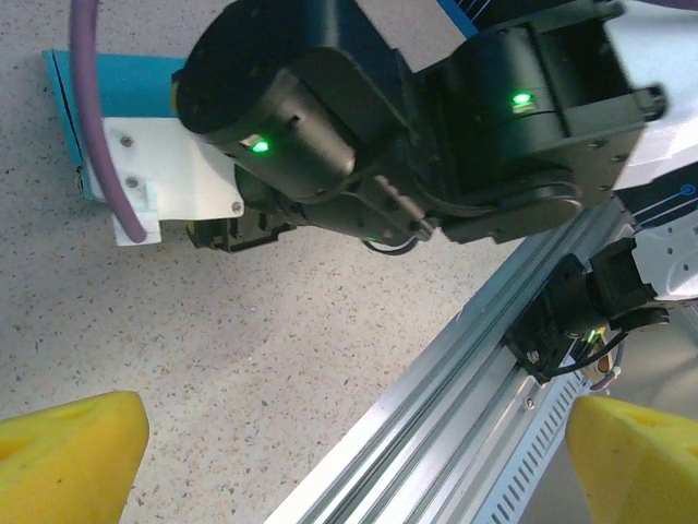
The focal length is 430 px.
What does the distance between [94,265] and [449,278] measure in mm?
338

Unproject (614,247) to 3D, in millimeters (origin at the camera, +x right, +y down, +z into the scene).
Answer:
(269, -14, 427)

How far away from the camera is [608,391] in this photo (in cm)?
51.4

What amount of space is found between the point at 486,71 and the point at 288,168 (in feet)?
0.296

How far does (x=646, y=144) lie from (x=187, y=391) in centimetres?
30.7

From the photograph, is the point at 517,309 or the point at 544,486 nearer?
the point at 544,486

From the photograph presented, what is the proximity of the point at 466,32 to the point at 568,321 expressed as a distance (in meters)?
0.499

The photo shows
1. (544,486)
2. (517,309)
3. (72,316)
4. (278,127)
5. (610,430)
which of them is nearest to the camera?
(610,430)

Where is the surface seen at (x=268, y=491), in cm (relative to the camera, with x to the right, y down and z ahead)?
(-5.8, 16.8, 30.7)

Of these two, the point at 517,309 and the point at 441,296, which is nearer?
the point at 441,296

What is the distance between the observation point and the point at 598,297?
447mm

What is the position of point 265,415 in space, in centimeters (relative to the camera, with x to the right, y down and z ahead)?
(-6.4, 11.8, 32.6)

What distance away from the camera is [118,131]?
18.9 centimetres

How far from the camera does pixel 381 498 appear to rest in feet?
1.125

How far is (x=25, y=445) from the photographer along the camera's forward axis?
0.225 ft

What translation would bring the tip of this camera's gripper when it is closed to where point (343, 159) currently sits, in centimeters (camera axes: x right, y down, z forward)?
(-0.4, -7.3, 6.8)

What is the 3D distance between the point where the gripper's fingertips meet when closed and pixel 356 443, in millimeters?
283

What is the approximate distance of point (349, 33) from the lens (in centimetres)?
13.0

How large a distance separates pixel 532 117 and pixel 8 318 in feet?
1.074

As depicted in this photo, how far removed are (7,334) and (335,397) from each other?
0.775 feet

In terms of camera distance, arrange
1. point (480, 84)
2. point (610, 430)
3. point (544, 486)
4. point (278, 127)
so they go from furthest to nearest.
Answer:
point (544, 486)
point (480, 84)
point (278, 127)
point (610, 430)

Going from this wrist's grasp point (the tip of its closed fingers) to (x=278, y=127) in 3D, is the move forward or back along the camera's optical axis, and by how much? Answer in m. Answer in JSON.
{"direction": "forward", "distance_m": 0.047}

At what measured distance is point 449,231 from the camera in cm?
18.9

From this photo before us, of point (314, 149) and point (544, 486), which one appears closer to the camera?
point (314, 149)

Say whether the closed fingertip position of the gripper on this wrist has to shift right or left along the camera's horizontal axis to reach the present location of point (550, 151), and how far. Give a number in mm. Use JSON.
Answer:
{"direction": "right", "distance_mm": 73}

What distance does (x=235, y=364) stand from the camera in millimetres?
330

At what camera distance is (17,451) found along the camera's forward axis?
0.068 meters
